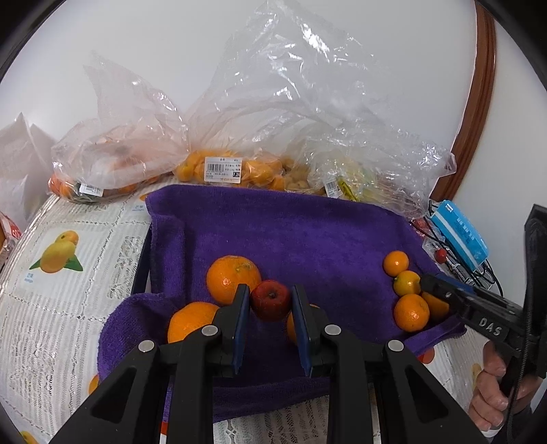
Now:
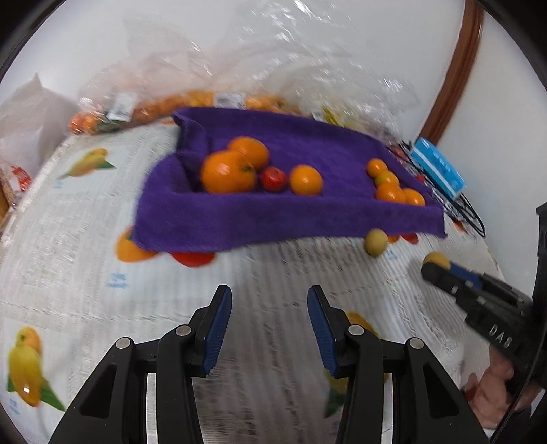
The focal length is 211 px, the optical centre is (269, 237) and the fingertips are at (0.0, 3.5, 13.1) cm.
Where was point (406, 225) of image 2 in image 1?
[424, 337]
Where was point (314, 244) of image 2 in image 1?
[308, 406]
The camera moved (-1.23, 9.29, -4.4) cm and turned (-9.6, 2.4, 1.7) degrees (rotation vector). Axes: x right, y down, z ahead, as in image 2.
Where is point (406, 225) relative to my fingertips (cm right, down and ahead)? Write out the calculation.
Same point in image 1: (424, 337)
Lens distortion: too large to triangulate
Depth by eye: about 21.0 cm
Right of the camera: about 16.1 cm
Down from the camera: about -1.3 cm
Offset = (right, down, depth) - fingertips = (16.1, -1.3, 21.0) - (0.0, 3.5, 13.1) = (16.1, -4.8, 7.9) cm
Is that point where the fingertips would close? no
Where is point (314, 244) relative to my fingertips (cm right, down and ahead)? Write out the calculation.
Same point in image 1: (308, 406)
Lens distortion: too large to triangulate
Depth by eye: about 17.7 cm
Right of the camera = (x - centre x) * depth / focal length = (314 - 269) * 17.7 / 211 = 3.8 cm
Down from the camera = (y - centre y) * depth / focal length = (244 - 237) * 17.7 / 211 = 0.6 cm
Offset = (right, down, depth) - fingertips = (3.8, 0.6, 17.7) - (0.0, 3.5, 13.1) = (3.8, -2.9, 4.6) cm
Is that point where the fingertips would close? no
